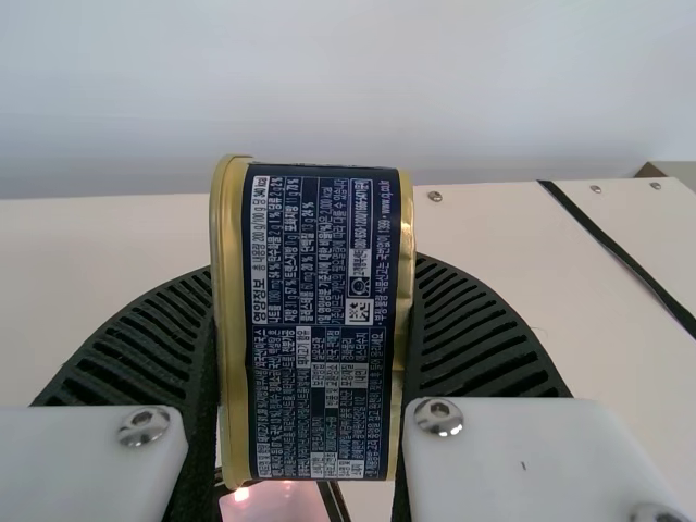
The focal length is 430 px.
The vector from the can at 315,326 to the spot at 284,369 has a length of 0.013 m.
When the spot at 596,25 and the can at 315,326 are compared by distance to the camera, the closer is the can at 315,326.
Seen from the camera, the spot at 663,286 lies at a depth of 0.411 m.
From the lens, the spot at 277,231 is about 0.098 m away.
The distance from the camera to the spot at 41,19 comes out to 0.250 m.
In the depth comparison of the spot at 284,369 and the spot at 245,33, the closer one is the spot at 284,369.
